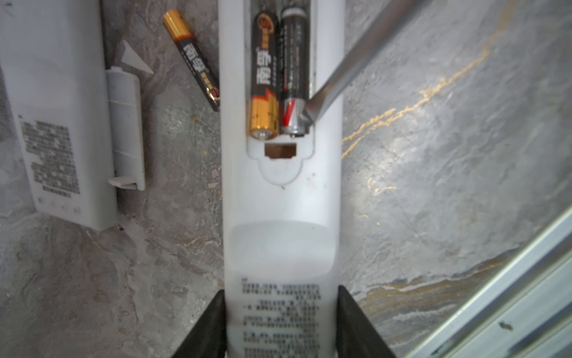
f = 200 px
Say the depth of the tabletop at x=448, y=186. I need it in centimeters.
Looks like 10.0 cm.
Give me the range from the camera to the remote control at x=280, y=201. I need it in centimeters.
Somewhere near 7.4 cm.
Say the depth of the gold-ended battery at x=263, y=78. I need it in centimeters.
Estimated at 6.8 cm.
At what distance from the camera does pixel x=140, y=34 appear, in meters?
The camera is 0.102 m from pixel x=140, y=34.
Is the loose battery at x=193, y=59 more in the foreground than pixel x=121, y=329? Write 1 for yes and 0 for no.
1
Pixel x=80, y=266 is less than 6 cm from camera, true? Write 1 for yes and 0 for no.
0
